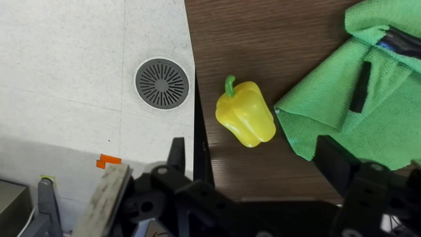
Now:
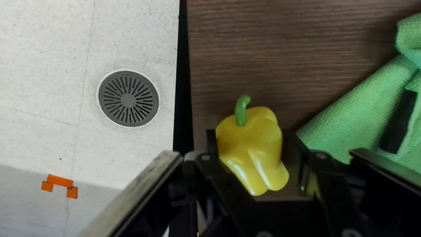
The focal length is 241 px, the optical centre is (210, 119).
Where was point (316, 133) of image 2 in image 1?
[293, 100]
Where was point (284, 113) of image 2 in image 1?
[270, 86]
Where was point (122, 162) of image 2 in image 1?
[161, 141]
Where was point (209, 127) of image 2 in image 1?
[213, 101]
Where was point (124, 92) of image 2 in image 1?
[157, 78]
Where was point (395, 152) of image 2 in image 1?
[361, 112]
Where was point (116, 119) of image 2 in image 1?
[152, 103]
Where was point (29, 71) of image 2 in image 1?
[77, 66]
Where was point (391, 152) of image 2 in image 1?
[358, 112]
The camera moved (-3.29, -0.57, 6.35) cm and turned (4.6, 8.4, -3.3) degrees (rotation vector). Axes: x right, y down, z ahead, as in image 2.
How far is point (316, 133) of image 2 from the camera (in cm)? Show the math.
Match in image 1: (293, 100)
Lens distortion: small
Corrected for the turn = (293, 100) rotated by (-4.6, -8.4, 3.3) degrees = (255, 123)
Shift in x = 255 - 316 = -61 px
Pixels from centre = 255 - 210 = 45 px
Depth = (focal length × move right - pixels from centre × move ahead) / shift = (241 × (-3.29) - 45 × 6.35) / (-61) = (-792.89 - 285.75) / (-61) = -1078.64 / (-61) = 17.7 cm
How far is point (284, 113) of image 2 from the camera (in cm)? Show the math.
Match in image 1: (270, 86)
Lens distortion: small
Corrected for the turn = (270, 86) rotated by (-4.6, -8.4, 3.3) degrees = (234, 109)
Shift in x = 234 - 284 = -50 px
Pixels from centre = 234 - 210 = 24 px
Depth = (focal length × move right - pixels from centre × move ahead) / shift = (241 × (-3.29) - 24 × 6.35) / (-50) = (-792.89 - 152.4) / (-50) = -945.29 / (-50) = 18.9 cm
